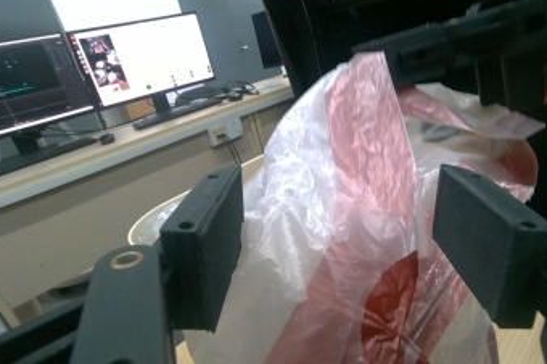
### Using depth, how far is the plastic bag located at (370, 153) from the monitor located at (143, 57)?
1.815m.

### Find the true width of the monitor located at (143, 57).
0.352m.

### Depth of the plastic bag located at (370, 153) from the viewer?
0.140m.

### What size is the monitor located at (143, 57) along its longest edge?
0.589m.

